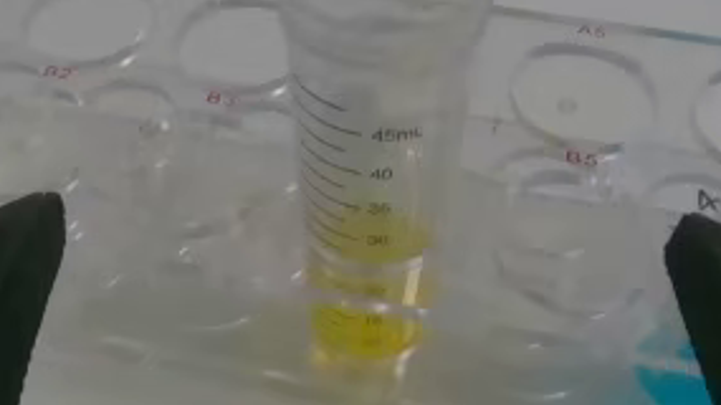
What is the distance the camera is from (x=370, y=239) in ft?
0.505

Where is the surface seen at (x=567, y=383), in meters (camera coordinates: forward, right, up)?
(0.204, 0.051, -0.045)

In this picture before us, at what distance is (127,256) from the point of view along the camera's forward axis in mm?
221

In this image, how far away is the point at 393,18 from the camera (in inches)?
4.80

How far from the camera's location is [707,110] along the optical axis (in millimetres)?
270

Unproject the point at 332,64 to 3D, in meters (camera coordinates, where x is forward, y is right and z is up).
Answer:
(0.125, -0.004, 0.020)

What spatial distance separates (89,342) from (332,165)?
110 mm

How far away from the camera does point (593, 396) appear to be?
8.05 inches

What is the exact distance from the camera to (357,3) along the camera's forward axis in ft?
0.410

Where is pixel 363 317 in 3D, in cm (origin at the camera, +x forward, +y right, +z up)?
(17.7, 0.0, -2.5)

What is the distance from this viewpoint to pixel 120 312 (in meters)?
0.216

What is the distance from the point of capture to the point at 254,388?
0.208 metres

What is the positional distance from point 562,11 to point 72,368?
8.03 inches

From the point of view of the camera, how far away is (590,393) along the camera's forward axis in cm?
20.4

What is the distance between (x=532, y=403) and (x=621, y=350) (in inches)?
1.19
